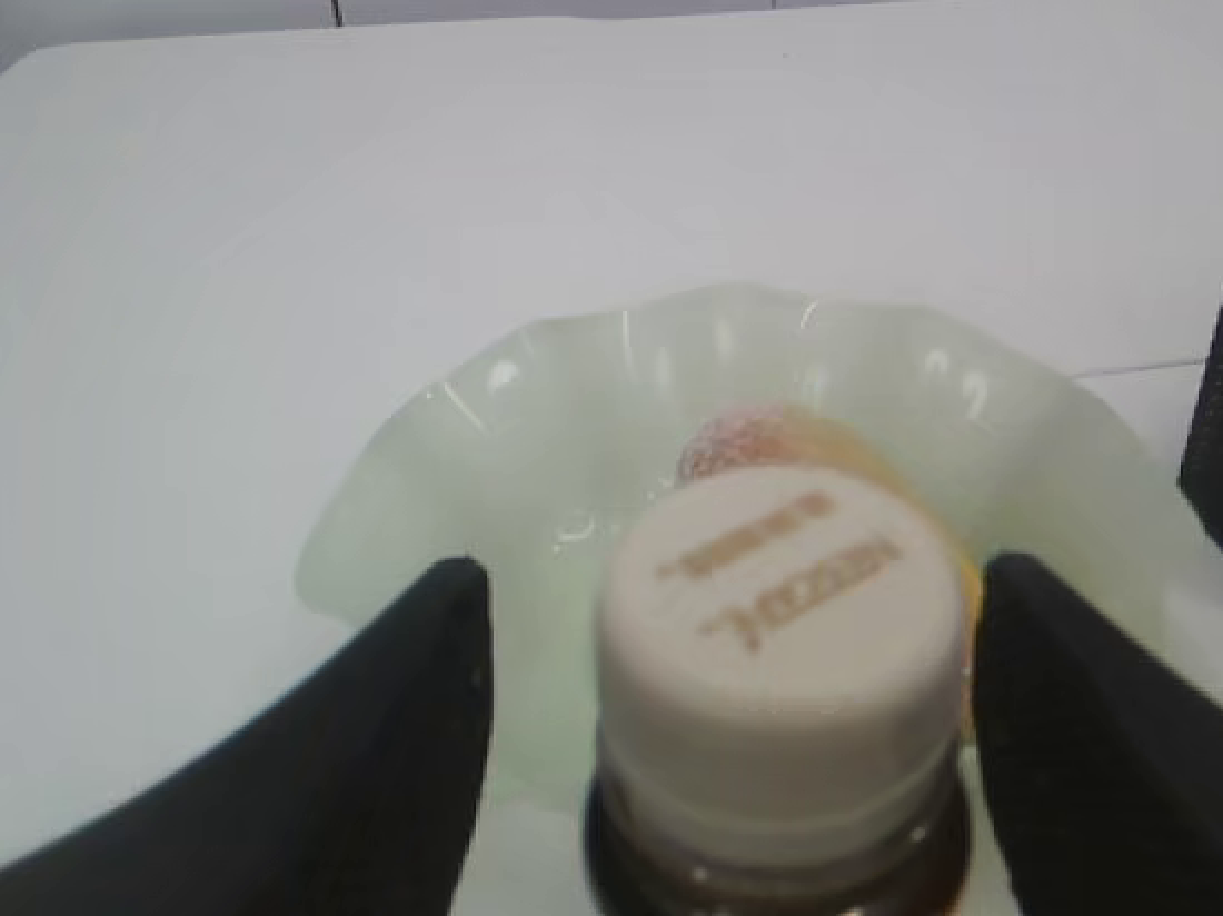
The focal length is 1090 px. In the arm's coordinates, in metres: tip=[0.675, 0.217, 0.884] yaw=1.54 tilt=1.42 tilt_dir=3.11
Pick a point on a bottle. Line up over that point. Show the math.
Bottle: at (783, 632)
Where the gripper would land: (735, 634)
Offset right in the picture ≈ 0.004 m
Offset up in the picture ≈ -0.024 m
Picture right, in the arm's axes = (cos(yaw), sin(yaw)) = (cos(1.54), sin(1.54)) = (0.031, 1.000)
Picture up, in the arm's axes = (-sin(yaw), cos(yaw)) = (-1.000, 0.031)
Move = offset right × picture right + offset up × picture up = 0.004 × (0.031, 1.000) + (-0.024) × (-1.000, 0.031) = (0.024, 0.003) m
Goal = tip + move = (0.675, 0.217) + (0.024, 0.003) = (0.699, 0.220) m
Distance to move = √(0.024² + 0.003²) = 0.024 m
Lined up to begin with (within 0.02 m)? 0.024 ≥ 0.02, so no
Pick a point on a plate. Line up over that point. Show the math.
Plate: at (525, 459)
Where the gripper would land: (735, 634)
Offset right in the picture ≈ -0.061 m
Offset up in the picture ≈ 0.186 m
Picture right, in the arm's axes = (cos(yaw), sin(yaw)) = (cos(1.54), sin(1.54)) = (0.031, 1.000)
Picture up, in the arm's axes = (-sin(yaw), cos(yaw)) = (-1.000, 0.031)
Move = offset right × picture right + offset up × picture up = -0.061 × (0.031, 1.000) + 0.186 × (-1.000, 0.031) = (-0.188, -0.055) m
Goal = tip + move = (0.675, 0.217) + (-0.188, -0.055) = (0.487, 0.162) m
Distance to move = √((-0.188)² + (-0.055)²) = 0.196 m
Lined up to begin with (within 0.02 m)? 0.196 ≥ 0.02, so no
